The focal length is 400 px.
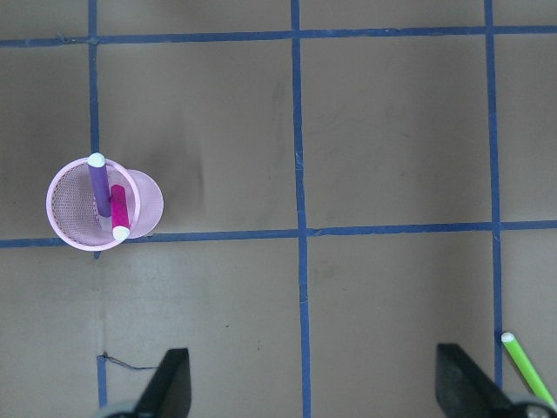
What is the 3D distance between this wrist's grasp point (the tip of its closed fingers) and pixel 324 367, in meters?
0.36

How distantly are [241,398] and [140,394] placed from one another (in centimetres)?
12.3

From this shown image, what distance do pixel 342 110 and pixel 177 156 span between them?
208 mm

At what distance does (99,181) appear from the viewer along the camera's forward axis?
0.39m

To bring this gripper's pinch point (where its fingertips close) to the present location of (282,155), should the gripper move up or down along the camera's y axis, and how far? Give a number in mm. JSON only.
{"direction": "up", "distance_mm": 123}

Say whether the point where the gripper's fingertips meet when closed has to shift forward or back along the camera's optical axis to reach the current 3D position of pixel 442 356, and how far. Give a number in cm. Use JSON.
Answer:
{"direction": "back", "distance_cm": 2.1}

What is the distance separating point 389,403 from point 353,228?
0.22m

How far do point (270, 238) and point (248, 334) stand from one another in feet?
0.40

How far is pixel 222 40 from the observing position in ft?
1.60

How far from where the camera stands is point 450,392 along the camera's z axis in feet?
0.44

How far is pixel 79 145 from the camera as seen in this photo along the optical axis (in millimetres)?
486

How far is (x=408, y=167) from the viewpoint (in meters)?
0.49

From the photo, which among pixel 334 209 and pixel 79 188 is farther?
pixel 334 209

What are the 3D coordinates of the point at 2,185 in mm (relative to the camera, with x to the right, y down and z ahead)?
(-335, -28, 486)

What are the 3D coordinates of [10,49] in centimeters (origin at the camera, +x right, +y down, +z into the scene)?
(-32.4, -19.2, 48.3)

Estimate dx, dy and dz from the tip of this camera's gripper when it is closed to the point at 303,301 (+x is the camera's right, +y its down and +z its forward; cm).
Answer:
(1.6, 5.5, 33.3)

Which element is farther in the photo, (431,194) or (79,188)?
(431,194)

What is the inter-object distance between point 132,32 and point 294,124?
224 mm

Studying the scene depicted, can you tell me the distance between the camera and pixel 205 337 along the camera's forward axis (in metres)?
0.49

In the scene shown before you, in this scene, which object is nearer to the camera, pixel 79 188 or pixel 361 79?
pixel 79 188

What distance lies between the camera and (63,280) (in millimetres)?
487

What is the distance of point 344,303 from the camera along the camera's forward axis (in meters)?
0.49

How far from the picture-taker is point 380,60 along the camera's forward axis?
49.2 cm

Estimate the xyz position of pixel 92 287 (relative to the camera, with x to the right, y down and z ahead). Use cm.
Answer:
(-22.6, 9.5, 48.8)

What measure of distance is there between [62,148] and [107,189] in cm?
12.6
